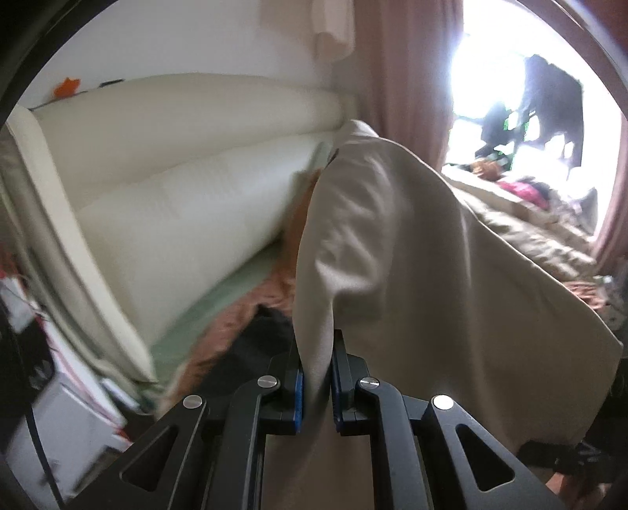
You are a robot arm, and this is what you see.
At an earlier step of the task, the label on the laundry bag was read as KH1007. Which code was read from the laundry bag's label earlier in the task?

The code read from the laundry bag's label was KH1007.

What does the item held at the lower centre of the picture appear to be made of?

Smooth beige fabric

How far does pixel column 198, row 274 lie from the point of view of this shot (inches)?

Around 23.0 inches.

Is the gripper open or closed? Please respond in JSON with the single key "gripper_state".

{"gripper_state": "closed"}

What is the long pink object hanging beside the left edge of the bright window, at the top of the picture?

It is a curtain.

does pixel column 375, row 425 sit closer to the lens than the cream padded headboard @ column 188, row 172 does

Yes.

